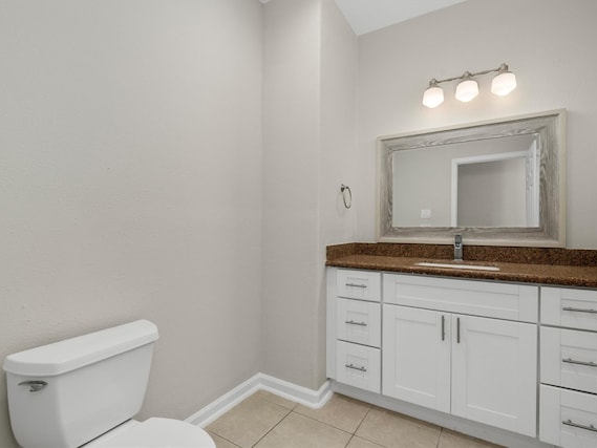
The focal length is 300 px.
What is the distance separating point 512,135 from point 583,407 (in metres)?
1.50

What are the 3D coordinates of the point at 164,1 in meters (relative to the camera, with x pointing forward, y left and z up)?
(1.46, 0.65, 1.08)

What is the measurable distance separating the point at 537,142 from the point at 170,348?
7.97ft

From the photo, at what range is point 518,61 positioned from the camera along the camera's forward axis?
1889 millimetres

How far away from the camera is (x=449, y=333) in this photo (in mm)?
1572

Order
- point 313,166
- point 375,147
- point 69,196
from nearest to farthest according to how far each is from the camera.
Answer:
1. point 69,196
2. point 313,166
3. point 375,147

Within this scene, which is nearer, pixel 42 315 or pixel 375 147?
pixel 42 315

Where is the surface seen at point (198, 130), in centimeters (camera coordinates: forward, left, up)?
(164, 54, 51)

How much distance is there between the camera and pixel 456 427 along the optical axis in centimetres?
161

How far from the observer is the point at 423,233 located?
85.8 inches

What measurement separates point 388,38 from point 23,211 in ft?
8.23

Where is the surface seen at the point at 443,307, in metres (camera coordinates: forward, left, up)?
(1.59, -0.77, -0.45)

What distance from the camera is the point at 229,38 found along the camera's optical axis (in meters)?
1.82

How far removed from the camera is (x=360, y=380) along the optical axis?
1.82m

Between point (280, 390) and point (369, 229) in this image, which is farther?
point (369, 229)

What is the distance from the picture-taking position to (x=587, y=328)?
129 cm

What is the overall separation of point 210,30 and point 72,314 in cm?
158

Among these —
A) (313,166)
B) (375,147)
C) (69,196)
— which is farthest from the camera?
(375,147)

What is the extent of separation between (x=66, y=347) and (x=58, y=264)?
0.30 meters

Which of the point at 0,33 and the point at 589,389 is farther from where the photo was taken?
the point at 589,389

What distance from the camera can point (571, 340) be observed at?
131 centimetres

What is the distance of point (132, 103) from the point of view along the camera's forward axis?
1331 mm

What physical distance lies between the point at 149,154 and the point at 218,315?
37.5 inches
